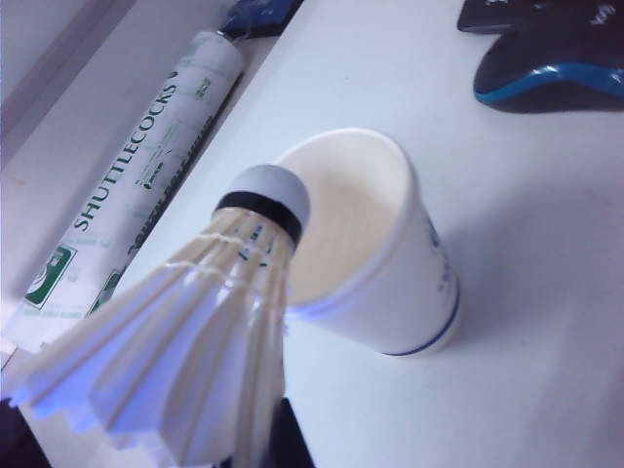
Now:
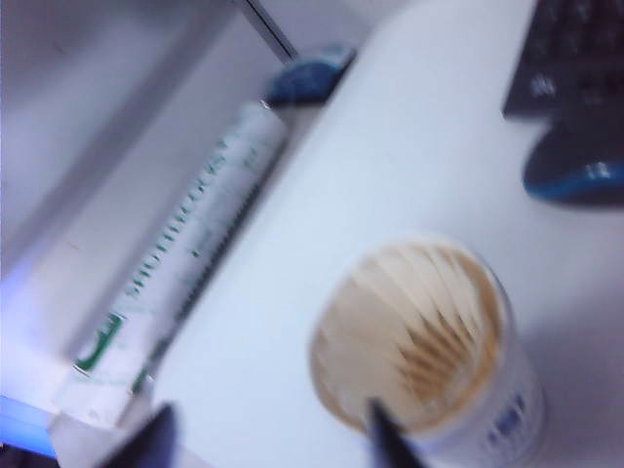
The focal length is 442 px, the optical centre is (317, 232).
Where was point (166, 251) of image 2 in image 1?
[115, 182]
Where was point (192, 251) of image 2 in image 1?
[144, 182]
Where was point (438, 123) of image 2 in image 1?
[393, 39]
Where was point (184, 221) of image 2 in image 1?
[134, 152]
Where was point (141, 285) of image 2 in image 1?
[90, 217]
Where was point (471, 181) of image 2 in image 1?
[423, 94]
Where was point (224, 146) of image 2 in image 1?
[175, 74]
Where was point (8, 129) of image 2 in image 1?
out of view
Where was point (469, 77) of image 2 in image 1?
out of view
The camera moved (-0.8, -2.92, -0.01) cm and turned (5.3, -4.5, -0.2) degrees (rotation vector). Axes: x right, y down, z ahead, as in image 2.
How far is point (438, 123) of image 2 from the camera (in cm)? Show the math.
In image 1: (393, 39)
Lens distortion: small
Corrected for the turn = (393, 39) rotated by (-5.3, 4.5, 0.2) degrees = (427, 84)
Shift in y = 84 - 123 = -39 px
Pixels from centre = 84 - 232 = -148 px
Depth = (focal length × move down - pixels from centre × move ahead) / shift = (442 × (-2.92) - (-148) × (-0.01)) / (-39) = (-1290.64 - 1.48) / (-39) = -1292.12 / (-39) = 33.1 cm
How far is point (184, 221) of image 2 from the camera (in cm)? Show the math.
In image 1: (134, 152)
Lens distortion: small
Corrected for the turn = (134, 152) rotated by (-5.3, 4.5, 0.2) degrees = (176, 195)
Shift in y = 195 - 221 = -26 px
Pixels from centre = 195 - 232 = -37 px
Depth = (focal length × move down - pixels from centre × move ahead) / shift = (442 × (-2.92) - (-37) × (-0.01)) / (-26) = (-1290.64 - 0.37) / (-26) = -1291.01 / (-26) = 49.7 cm
